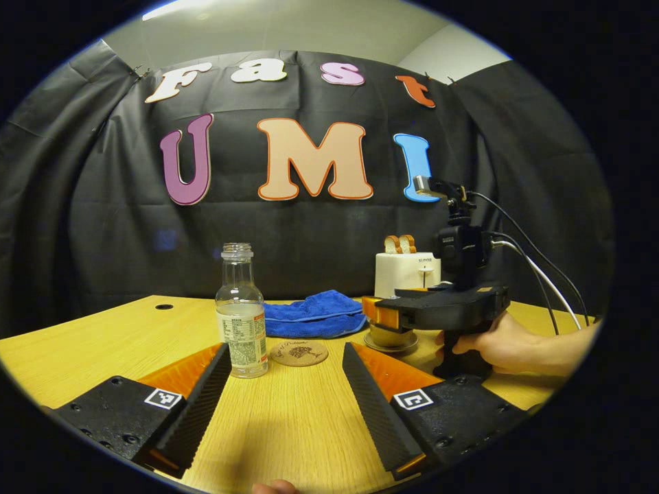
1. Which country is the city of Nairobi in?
Kenya
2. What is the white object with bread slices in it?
A toaster
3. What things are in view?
A clear bottle, a round coaster, a blue cloth, a toaster with bread, a cup on a saucer, colorful letters, a wooden table and a second gripper held by a hand.
4. Camera distance of the crumpled blue cloth at x=313, y=314? Use a full sentence.
Relative to the camera, the crumpled blue cloth at x=313, y=314 sits at a depth of 426 millimeters.
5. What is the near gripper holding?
Nothing, its jaws are open
